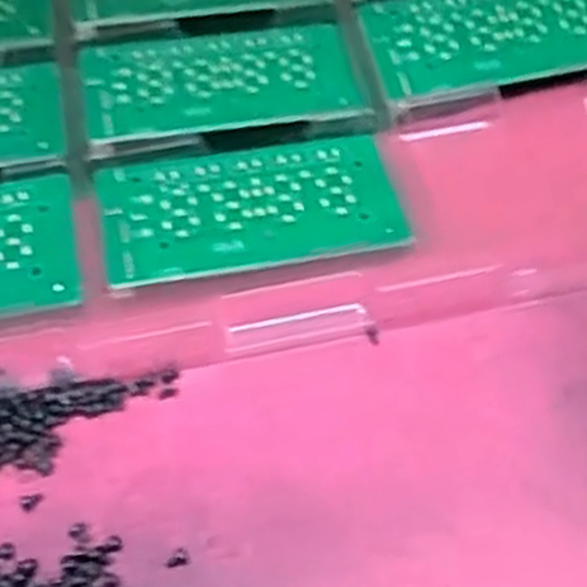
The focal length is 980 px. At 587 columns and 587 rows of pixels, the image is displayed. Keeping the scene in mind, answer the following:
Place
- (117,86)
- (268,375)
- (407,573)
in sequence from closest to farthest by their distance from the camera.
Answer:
(407,573)
(268,375)
(117,86)

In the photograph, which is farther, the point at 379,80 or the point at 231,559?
the point at 379,80

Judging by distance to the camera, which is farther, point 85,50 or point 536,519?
point 85,50

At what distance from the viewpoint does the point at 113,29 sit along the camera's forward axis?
0.415m

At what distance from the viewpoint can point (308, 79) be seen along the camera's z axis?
398 millimetres

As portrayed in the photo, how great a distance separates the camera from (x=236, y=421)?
0.317 meters

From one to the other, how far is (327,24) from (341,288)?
0.136 metres

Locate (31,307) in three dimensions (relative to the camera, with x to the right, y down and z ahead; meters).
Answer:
(-0.088, 0.005, 0.335)

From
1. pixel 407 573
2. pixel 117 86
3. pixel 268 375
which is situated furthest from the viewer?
pixel 117 86

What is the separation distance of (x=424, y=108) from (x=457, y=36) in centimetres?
4.1

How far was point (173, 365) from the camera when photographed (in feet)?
1.078

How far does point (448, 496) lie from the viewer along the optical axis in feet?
0.984

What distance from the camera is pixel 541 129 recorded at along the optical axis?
377 mm

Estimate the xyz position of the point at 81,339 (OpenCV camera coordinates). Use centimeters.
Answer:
(-7.1, 1.5, 33.0)

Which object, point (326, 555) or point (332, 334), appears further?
point (332, 334)

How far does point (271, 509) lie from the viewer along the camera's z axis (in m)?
0.301

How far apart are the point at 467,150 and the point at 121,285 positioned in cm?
13.9

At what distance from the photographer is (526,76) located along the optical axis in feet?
1.286

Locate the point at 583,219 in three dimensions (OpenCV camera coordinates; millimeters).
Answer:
(105, -27, 352)

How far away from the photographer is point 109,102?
38.8 cm

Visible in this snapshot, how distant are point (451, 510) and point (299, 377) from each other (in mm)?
67

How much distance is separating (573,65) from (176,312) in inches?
7.52
